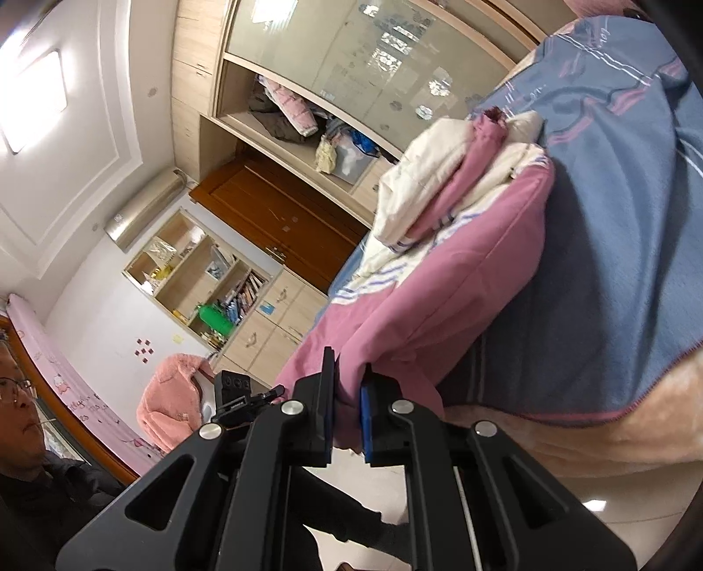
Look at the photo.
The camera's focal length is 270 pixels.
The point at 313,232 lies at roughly 2.6 m from the camera.
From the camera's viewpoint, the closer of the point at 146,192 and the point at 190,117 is the point at 190,117.
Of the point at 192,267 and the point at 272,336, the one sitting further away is the point at 192,267.
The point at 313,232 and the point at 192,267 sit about 1.2 m from each other.
